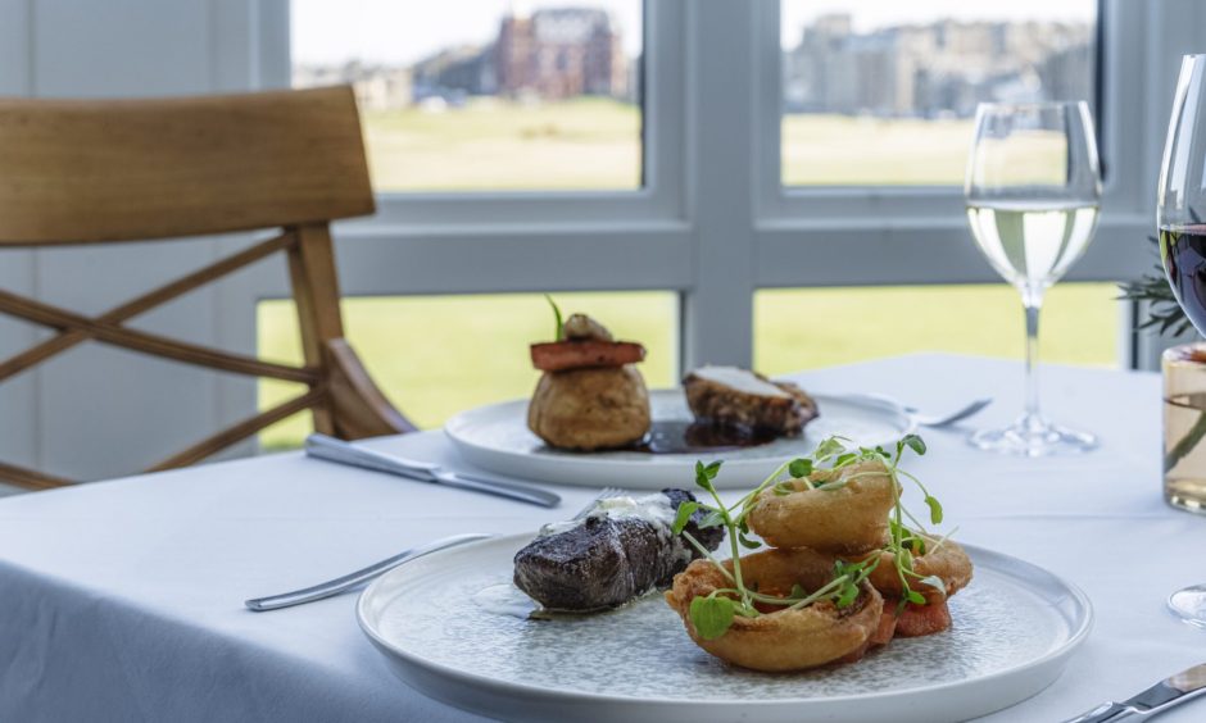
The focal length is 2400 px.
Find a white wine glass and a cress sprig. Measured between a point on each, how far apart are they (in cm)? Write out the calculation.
White wine glass: at (1033, 232), depth ≈ 146.2 cm
Cress sprig: at (844, 573), depth ≈ 93.3 cm
Difference across the image ≈ 23.3 cm
Depth difference = 146.2 − 93.3 = 52.9 cm
Total distance = √(difference across the image² + depth difference²) = √(23.3² + 52.9²) = 57.8 cm
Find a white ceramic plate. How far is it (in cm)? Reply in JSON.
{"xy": [660, 471], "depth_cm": 125.0}
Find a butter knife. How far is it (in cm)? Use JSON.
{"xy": [426, 472], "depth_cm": 130.1}
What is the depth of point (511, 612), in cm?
100.0
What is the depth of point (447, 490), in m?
1.28
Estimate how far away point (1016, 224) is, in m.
1.46
